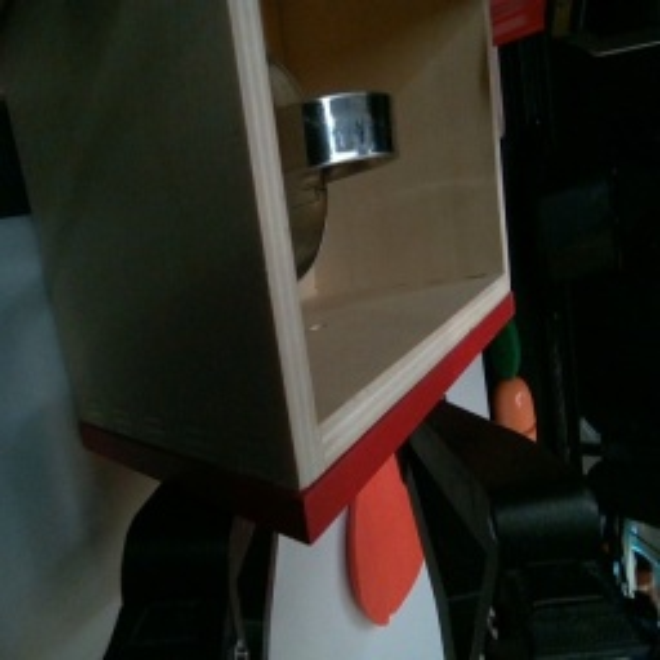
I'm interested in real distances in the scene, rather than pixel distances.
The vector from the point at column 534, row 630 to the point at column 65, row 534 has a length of 102 millimeters.
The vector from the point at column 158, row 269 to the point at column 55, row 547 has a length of 66 millimeters.
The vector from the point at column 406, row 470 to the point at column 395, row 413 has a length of 62 millimeters.
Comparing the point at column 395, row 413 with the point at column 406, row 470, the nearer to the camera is the point at column 395, row 413.
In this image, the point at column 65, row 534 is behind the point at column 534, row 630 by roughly 31 millimeters.
